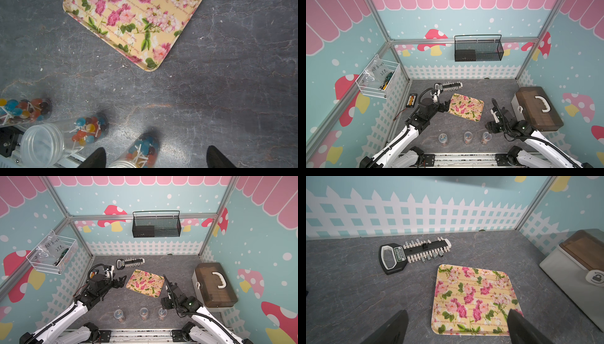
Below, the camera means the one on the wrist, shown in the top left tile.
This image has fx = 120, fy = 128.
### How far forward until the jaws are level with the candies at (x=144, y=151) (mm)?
62 mm

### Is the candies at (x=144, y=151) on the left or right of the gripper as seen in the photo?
Left

